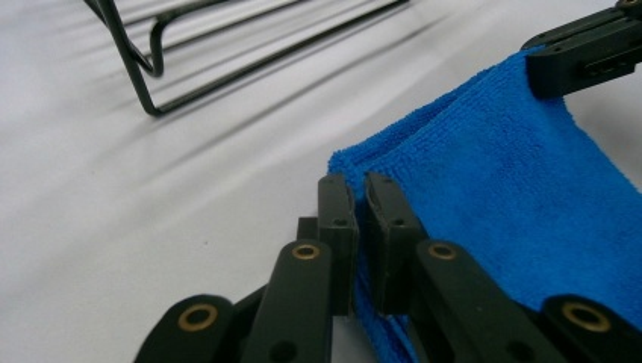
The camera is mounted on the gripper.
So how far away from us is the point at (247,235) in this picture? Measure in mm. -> 131 mm
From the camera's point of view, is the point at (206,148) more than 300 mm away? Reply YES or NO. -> NO
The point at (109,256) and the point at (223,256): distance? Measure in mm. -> 39 mm
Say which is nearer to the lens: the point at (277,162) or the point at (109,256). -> the point at (109,256)
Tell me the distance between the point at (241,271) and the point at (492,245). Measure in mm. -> 101 mm
